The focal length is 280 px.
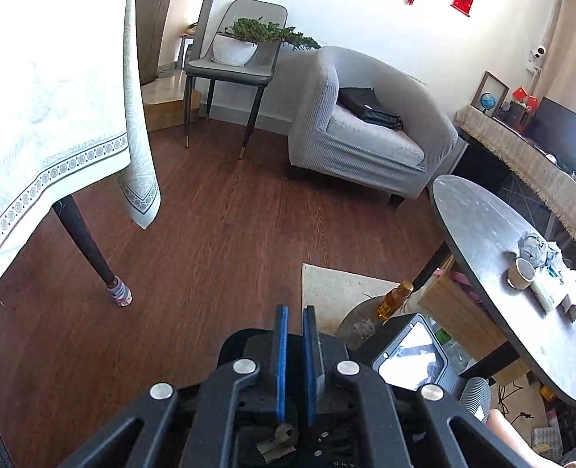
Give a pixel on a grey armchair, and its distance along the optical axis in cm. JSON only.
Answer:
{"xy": [364, 127], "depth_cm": 107.4}

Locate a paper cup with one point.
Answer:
(522,273)

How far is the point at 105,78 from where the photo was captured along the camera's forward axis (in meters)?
0.238

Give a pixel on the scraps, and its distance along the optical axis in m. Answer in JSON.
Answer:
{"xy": [276, 444], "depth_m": 0.456}

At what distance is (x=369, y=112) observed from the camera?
115.7cm

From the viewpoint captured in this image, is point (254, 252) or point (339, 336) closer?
point (339, 336)

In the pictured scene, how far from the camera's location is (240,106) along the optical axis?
159.1 cm

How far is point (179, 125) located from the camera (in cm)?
146.2

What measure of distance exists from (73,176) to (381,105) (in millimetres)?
1465

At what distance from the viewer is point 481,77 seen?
1.273 metres

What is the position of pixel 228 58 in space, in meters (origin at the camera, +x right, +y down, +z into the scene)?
(-0.291, -0.847, 1.100)

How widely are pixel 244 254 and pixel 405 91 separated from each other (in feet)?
3.986

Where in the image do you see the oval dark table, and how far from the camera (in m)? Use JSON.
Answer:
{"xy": [484, 225], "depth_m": 0.332}

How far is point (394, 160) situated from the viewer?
1116 millimetres

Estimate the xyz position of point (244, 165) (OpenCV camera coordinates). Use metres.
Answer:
(-0.208, -0.331, 1.289)

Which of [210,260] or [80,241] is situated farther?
[210,260]

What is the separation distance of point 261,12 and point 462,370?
1.711m

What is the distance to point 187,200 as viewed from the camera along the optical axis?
989 mm

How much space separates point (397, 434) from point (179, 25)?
10.872ft

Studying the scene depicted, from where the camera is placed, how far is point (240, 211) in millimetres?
1022

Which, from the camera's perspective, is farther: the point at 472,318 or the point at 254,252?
the point at 254,252
